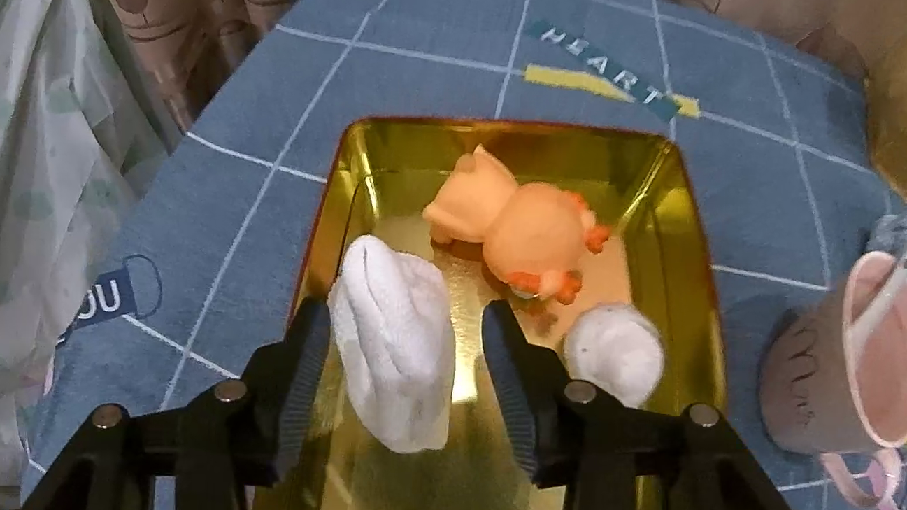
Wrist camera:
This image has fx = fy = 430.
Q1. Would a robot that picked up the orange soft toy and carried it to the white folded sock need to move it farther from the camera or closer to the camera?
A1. closer

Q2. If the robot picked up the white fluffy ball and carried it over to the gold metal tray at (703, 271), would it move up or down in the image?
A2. up

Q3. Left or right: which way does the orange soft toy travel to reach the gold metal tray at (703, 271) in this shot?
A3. right

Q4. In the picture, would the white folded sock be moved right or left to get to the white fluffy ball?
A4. right

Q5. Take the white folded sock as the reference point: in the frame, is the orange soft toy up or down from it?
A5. up

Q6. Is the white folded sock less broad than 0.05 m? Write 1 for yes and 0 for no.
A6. 1

